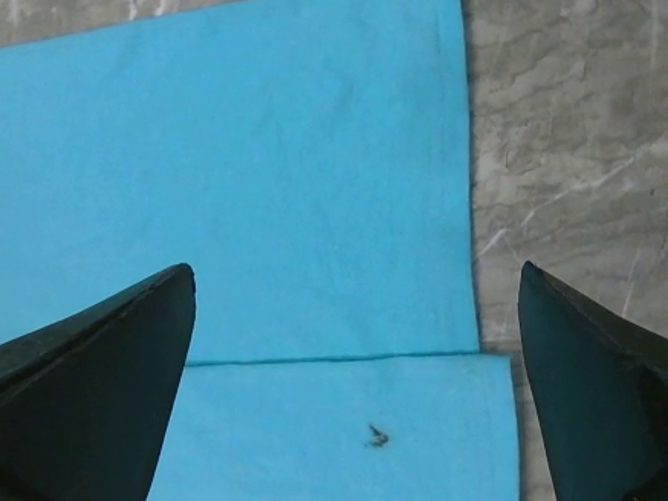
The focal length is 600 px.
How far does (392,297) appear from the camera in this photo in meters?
0.282

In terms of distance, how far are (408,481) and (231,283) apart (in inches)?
5.15

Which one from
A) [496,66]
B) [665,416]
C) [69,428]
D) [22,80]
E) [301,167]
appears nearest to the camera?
[665,416]

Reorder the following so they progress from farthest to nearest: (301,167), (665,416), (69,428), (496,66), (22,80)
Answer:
(22,80) → (301,167) → (496,66) → (69,428) → (665,416)

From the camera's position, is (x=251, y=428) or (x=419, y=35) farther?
(x=251, y=428)

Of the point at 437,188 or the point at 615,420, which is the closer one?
the point at 615,420

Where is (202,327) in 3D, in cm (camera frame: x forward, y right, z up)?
(31.8, -6.7, -3.9)

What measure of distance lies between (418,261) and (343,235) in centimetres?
3.7

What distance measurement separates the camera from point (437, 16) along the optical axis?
24.8 centimetres

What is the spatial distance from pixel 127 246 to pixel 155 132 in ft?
0.205

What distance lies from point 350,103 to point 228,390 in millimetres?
160

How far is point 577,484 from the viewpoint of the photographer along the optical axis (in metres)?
0.106

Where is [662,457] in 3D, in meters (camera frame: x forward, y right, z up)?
(0.073, 0.040, -0.025)

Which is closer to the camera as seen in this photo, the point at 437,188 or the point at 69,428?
the point at 69,428

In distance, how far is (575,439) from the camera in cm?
10.6

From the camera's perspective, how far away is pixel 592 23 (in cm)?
23.1

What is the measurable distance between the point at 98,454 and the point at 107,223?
0.236 m

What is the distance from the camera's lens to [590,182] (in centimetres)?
24.4

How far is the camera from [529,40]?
240mm

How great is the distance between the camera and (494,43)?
24.5 cm

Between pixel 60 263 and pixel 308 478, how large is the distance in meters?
0.175

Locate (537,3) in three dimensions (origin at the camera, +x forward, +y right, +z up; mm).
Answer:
(236, 84, 102)

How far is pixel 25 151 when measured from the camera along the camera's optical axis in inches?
12.92
